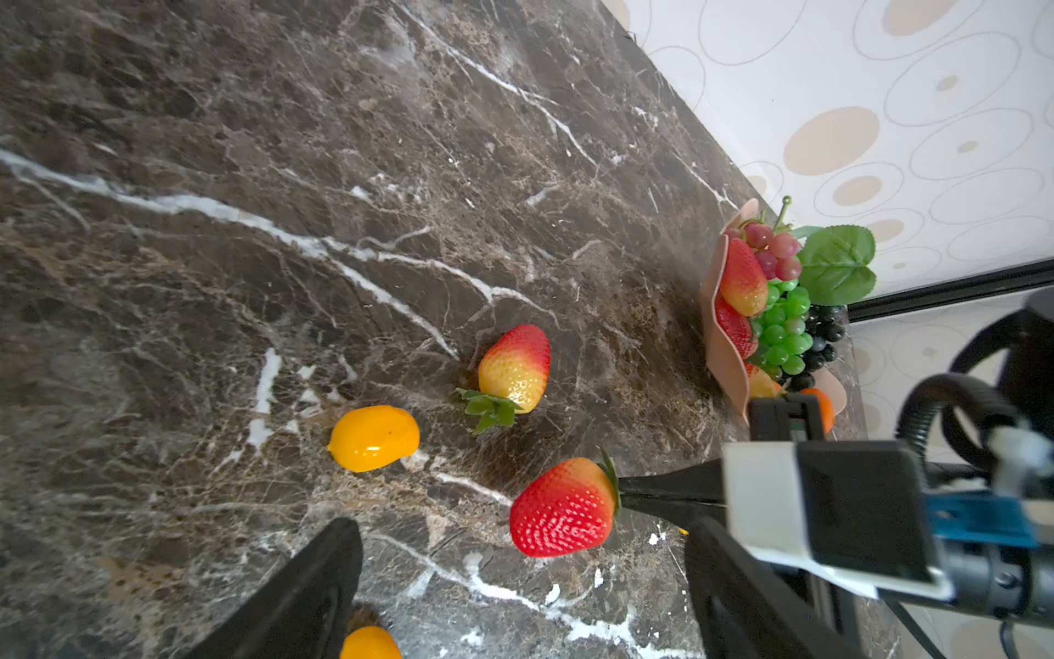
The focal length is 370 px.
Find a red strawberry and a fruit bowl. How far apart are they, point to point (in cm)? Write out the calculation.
Red strawberry: pixel (737, 328), depth ~ 31.1 cm
Fruit bowl: pixel (726, 367), depth ~ 30.3 cm
Gap across the image ~ 3.3 cm
Depth gap = 31.1 - 30.3 = 0.8 cm
Total distance = sqrt(gap across the image**2 + depth gap**2) = sqrt(3.3**2 + 0.8**2) = 3.4 cm
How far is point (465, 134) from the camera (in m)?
0.25
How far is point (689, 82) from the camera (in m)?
0.48
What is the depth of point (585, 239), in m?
0.31
